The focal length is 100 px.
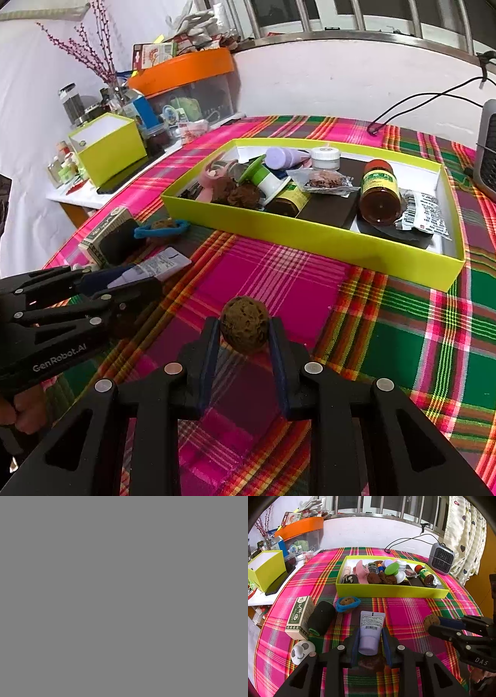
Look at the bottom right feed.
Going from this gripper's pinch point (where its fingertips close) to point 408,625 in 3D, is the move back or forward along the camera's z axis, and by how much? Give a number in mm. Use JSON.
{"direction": "forward", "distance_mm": 22}

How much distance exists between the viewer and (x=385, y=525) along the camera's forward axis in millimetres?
445

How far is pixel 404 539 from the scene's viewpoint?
50.9 cm

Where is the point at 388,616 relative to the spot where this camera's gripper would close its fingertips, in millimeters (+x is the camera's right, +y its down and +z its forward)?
(30, -14, 32)

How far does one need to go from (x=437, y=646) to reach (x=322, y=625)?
0.622ft

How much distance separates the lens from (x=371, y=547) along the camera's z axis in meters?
0.453

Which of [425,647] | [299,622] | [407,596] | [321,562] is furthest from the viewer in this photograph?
[321,562]

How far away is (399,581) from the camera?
0.180m

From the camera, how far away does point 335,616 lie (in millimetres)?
155

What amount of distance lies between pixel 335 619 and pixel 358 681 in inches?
4.13

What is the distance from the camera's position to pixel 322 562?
0.306 metres

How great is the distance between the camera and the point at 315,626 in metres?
0.109

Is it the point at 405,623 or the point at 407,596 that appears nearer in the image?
the point at 405,623

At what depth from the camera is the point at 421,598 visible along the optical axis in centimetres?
20.3

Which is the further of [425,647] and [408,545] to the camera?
[408,545]

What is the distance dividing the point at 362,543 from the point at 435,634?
2.062 feet

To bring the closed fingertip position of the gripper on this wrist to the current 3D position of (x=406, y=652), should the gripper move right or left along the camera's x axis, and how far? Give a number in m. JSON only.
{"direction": "right", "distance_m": 0.031}

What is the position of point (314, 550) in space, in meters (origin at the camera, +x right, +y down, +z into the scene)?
(-0.330, -0.316, 0.414)

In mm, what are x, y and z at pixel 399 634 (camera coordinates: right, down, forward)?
(44, 47, 141)

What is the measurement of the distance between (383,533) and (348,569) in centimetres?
47.0

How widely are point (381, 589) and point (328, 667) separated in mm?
149

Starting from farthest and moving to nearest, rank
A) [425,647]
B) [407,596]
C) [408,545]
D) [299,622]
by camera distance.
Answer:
[408,545]
[407,596]
[425,647]
[299,622]

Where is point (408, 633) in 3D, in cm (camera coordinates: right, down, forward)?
(6.2, 4.8, 14.2)

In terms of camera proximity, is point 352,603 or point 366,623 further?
point 352,603

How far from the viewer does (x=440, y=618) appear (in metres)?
0.127

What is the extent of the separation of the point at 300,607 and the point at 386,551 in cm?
45.6

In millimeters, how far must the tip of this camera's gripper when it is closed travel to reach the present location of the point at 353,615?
45
